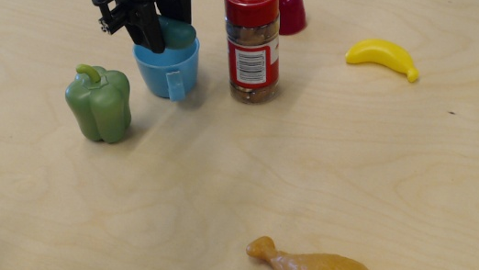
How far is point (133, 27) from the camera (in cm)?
43.8
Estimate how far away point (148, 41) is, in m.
0.428
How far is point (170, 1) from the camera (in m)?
0.445
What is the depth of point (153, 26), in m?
0.421
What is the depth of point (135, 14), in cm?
40.6
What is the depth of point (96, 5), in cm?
38.4
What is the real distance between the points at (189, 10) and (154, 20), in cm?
4.1
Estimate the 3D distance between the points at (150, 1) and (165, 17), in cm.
4.5
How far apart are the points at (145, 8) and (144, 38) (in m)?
0.027
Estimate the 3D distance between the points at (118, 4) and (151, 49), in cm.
4.3
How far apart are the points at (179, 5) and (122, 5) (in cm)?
5.1
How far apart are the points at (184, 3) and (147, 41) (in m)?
0.045
